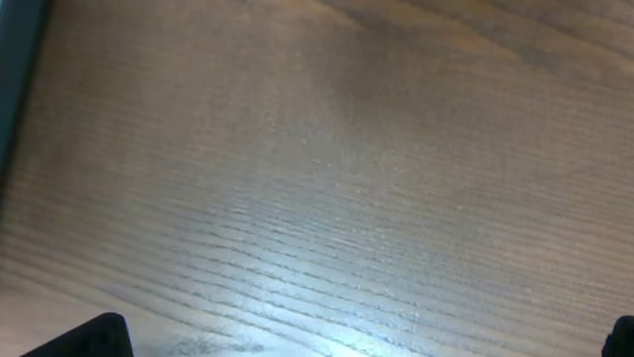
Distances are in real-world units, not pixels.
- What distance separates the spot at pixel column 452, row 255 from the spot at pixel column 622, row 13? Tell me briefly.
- Straight line: 0.159 m.
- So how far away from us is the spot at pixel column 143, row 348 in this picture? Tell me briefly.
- The depth is 0.288 m.
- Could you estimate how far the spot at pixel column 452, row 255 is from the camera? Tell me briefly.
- 0.267 m from the camera.
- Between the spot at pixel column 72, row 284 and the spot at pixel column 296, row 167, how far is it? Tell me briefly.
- Best guess: 0.141 m.
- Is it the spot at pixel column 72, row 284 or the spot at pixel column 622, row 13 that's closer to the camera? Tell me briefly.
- Going with the spot at pixel column 622, row 13.
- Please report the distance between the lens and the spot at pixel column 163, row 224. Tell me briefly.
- 0.282 m from the camera.
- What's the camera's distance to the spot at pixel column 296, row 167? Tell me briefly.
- 0.273 m.
